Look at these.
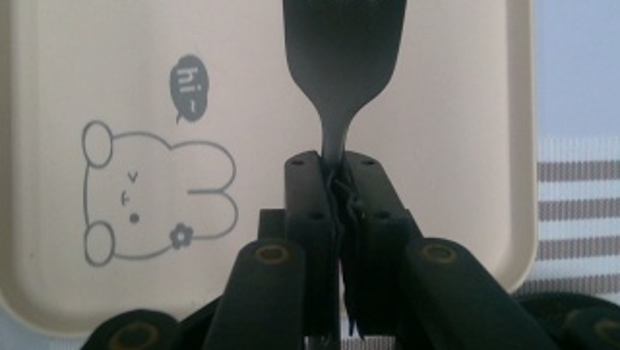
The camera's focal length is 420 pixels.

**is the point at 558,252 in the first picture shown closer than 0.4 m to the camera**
yep

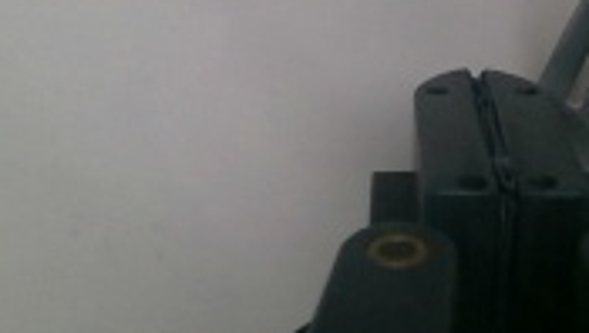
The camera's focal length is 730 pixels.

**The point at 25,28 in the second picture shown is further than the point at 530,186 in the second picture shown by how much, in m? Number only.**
0.051

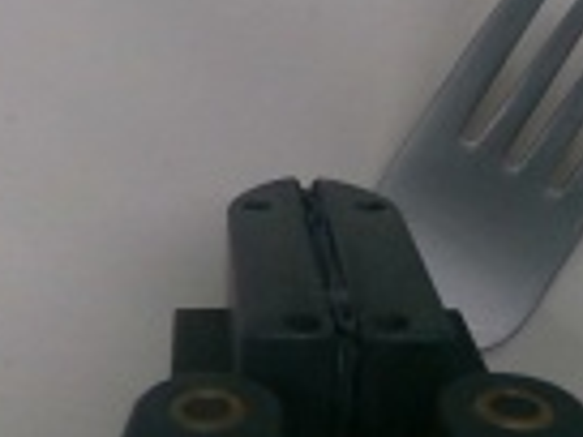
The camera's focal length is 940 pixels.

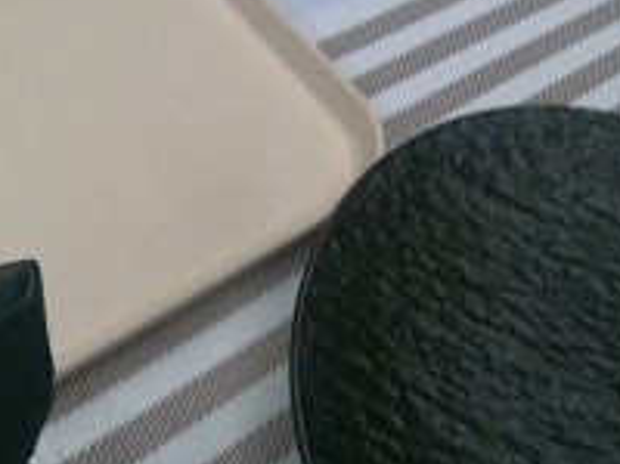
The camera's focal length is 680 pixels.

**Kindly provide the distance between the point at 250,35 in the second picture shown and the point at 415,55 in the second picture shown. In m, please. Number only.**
0.027

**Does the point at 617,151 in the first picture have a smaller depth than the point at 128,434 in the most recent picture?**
nope

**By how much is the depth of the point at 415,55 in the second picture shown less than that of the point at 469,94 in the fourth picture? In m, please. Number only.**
0.166

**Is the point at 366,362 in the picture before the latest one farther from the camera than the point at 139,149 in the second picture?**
nope

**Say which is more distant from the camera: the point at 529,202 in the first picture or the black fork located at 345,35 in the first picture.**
point at 529,202 in the first picture

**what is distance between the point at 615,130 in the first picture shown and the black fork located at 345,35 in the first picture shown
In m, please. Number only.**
0.239

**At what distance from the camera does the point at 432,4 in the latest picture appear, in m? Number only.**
0.306

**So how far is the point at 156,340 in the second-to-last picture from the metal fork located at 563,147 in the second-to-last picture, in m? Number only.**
0.056

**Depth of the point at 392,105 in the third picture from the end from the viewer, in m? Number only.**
0.114

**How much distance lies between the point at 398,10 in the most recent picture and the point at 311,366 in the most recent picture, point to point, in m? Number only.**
0.181

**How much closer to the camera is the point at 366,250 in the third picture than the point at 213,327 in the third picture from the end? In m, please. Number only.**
0.029

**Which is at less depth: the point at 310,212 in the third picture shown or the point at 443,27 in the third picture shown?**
point at 310,212 in the third picture shown

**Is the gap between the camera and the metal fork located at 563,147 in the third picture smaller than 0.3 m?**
yep

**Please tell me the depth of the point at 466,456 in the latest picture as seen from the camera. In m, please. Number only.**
0.191

